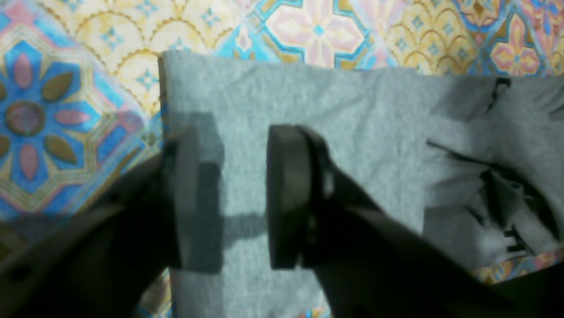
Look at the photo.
**Find a flat grey cloth. Give the pixel, then the depth in millimetres. Not visible? Then just say N/A.**
367,128, 263 mm

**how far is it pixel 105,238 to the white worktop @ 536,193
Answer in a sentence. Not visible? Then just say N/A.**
N/A

**Work out how far pixel 4,152 is from the camera's viewpoint. Answer in a sentence.**
The camera is 151 mm from pixel 4,152.

